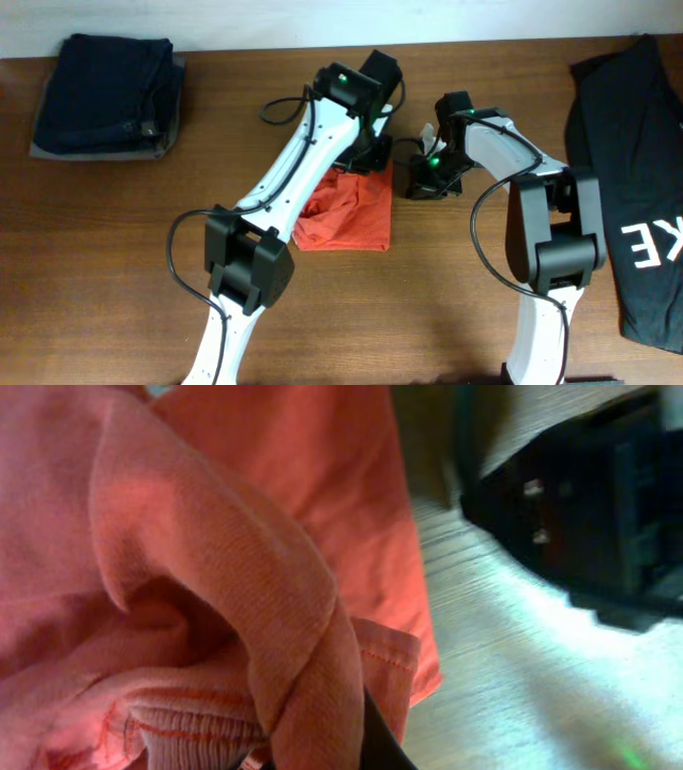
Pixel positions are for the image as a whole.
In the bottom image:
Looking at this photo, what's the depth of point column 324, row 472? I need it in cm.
roughly 17.8 centimetres
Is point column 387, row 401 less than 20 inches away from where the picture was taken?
yes
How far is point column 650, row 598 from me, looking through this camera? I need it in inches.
roughly 4.3 inches
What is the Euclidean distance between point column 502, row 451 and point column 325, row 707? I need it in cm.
roughly 18.8 centimetres
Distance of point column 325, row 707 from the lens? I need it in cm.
roughly 7.4 centimetres
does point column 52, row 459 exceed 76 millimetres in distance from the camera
yes
